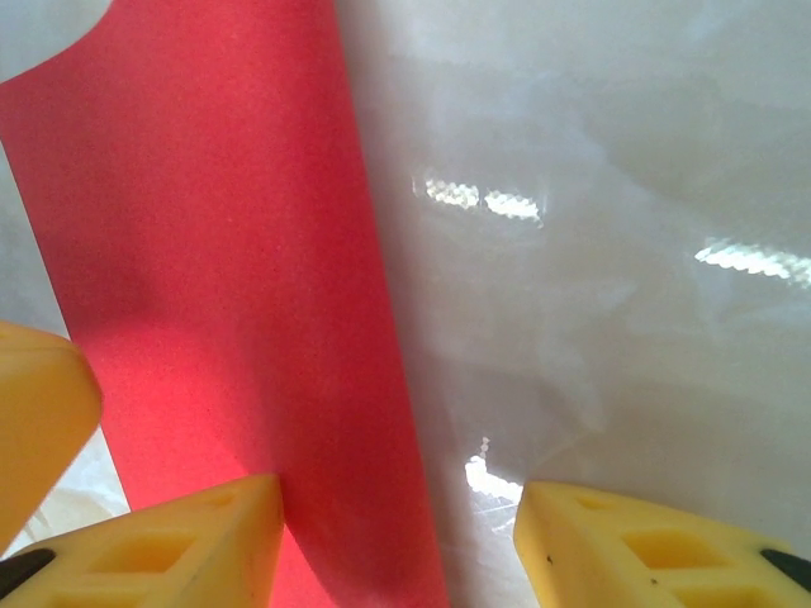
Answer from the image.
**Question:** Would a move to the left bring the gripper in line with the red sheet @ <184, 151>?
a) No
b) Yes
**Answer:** b) Yes

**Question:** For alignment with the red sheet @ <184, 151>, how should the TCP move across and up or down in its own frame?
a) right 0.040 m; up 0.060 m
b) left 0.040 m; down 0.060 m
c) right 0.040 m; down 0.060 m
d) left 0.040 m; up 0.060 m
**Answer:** d) left 0.040 m; up 0.060 m

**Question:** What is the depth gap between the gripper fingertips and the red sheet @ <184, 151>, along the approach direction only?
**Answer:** 0.022 m

